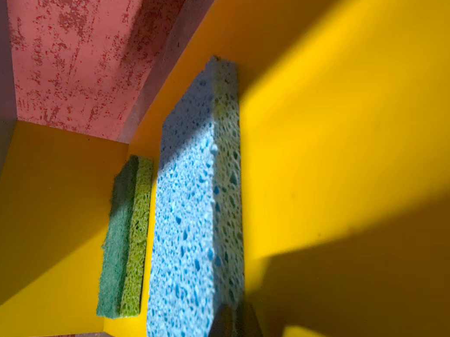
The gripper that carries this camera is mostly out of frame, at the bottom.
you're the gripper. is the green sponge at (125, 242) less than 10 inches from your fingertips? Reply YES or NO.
YES

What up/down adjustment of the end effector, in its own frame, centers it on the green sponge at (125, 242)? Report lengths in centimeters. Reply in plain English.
The up/down offset of the green sponge at (125, 242) from the tool axis, in gripper coordinates, is 6.6 centimeters down.

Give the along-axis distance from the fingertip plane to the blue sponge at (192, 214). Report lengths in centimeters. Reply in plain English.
In the gripper's forward direction, the gap from the tips to the blue sponge at (192, 214) measures 4.1 centimeters.

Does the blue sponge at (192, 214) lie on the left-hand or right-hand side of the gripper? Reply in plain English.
To bring the tool in line with the blue sponge at (192, 214), nudge it left.

